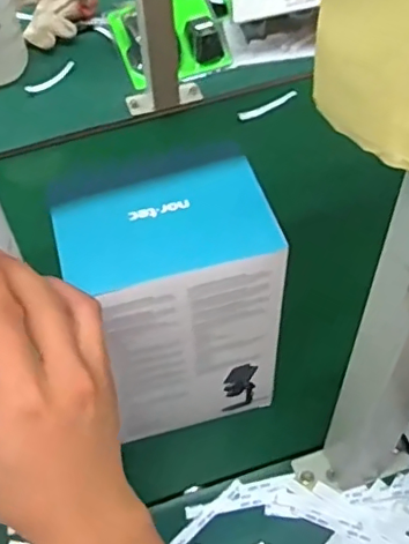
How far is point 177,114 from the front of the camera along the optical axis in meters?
0.89

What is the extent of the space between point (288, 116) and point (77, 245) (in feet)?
1.59

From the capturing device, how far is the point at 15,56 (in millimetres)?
940

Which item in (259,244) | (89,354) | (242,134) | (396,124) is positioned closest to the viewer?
(396,124)

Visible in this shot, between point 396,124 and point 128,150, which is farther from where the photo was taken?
point 128,150

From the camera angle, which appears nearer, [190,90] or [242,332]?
[242,332]

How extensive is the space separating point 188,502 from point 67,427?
0.27 meters

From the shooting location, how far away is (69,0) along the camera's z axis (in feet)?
3.27

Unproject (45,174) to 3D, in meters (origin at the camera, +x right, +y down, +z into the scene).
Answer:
(-0.222, -0.135, 0.893)

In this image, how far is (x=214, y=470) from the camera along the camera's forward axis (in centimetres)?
59.9

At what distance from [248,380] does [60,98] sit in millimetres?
549

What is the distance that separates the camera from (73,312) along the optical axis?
1.159 ft

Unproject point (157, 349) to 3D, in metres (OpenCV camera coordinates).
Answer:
(-0.035, 0.058, 0.478)

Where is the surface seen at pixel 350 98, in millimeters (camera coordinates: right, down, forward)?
(55, -66, 251)

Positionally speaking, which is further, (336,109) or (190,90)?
(190,90)

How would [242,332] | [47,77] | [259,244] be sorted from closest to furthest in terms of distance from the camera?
1. [259,244]
2. [242,332]
3. [47,77]

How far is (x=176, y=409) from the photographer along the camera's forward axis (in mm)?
568

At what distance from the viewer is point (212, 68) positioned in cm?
92.6

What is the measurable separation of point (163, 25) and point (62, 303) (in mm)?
547

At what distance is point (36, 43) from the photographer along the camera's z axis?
97.8cm

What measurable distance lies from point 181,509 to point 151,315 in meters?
0.20

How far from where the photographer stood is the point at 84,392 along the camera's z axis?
1.063ft

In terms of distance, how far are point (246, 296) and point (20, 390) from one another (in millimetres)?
197
